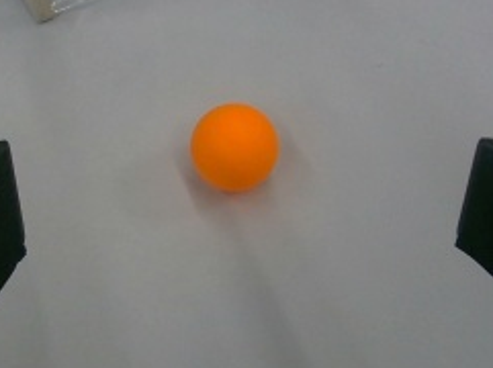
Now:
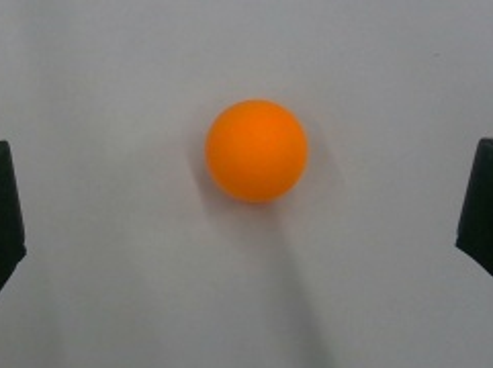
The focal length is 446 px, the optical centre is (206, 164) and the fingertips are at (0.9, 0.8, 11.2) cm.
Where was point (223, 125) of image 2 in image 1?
[205, 126]
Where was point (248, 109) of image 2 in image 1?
[225, 111]
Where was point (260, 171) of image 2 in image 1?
[238, 159]
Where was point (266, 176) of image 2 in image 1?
[245, 166]
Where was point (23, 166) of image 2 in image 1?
[22, 176]
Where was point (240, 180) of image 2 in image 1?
[222, 170]
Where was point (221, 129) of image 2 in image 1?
[204, 129]
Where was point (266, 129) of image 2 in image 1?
[242, 125]
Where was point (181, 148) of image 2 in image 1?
[169, 157]
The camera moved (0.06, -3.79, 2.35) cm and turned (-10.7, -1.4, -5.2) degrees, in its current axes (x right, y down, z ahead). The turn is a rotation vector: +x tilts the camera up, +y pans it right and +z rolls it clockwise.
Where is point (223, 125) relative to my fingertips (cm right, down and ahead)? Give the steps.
In image 1: (205, 126)
Lens distortion: small
Without the rotation = (205, 126) rotated by (10.7, 1.4, 5.2) degrees = (224, 40)
Shift in y = 40 - 125 = -85 px
Pixels from centre = 40 - 164 = -124 px
Depth = (focal length · move down - pixels from centre · move ahead) / shift = (446 · (-3.79) - (-124) · 2.35) / (-85) = (-1690.34 - (-291.4)) / (-85) = -1398.94 / (-85) = 16.5 cm
Right of the camera = (x - centre x) · depth / focal length = (223 - 206) · 16.5 / 446 = 0.6 cm
Down from the camera = (y - centre y) · depth / focal length = (125 - 164) · 16.5 / 446 = -1.4 cm
Offset = (right, down, depth) - fingertips = (0.6, -1.4, 16.5) - (0.9, 0.8, 11.2) = (-0.3, -2.2, 5.3) cm
Would the fingertips close on that exact spot? no
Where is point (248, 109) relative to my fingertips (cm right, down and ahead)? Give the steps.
In image 1: (225, 111)
Lens distortion: small
Without the rotation = (225, 111) rotated by (10.7, 1.4, 5.2) degrees = (246, 26)
Shift in y = 26 - 109 = -83 px
Pixels from centre = 26 - 164 = -138 px
Depth = (focal length · move down - pixels from centre · move ahead) / shift = (446 · (-3.79) - (-138) · 2.35) / (-83) = (-1690.34 - (-324.3)) / (-83) = -1366.04 / (-83) = 16.5 cm
Right of the camera = (x - centre x) · depth / focal length = (248 - 206) · 16.5 / 446 = 1.6 cm
Down from the camera = (y - centre y) · depth / focal length = (109 - 164) · 16.5 / 446 = -2.0 cm
Offset = (right, down, depth) - fingertips = (1.6, -2.0, 16.5) - (0.9, 0.8, 11.2) = (0.7, -2.8, 5.3) cm
Would the fingertips close on that exact spot? no
